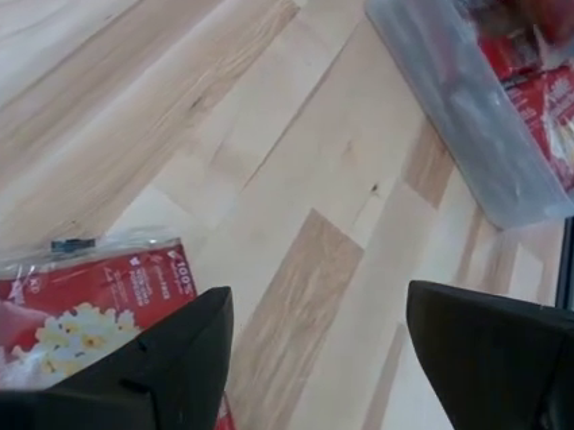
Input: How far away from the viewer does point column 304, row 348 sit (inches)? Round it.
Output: 10
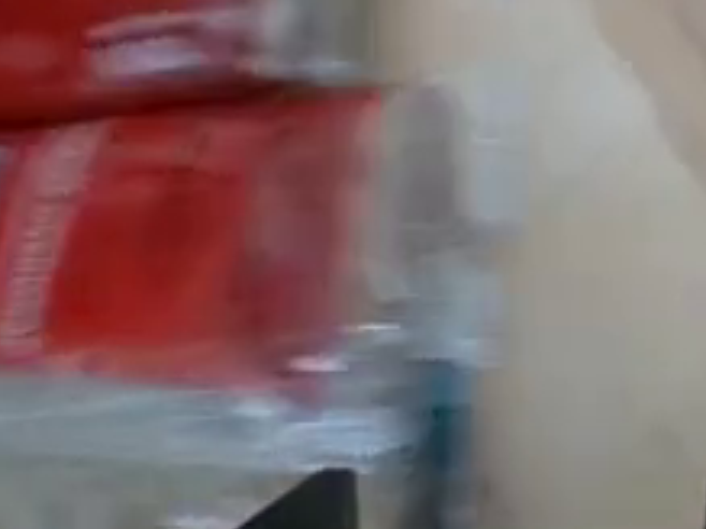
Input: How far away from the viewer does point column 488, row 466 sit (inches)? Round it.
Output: 5
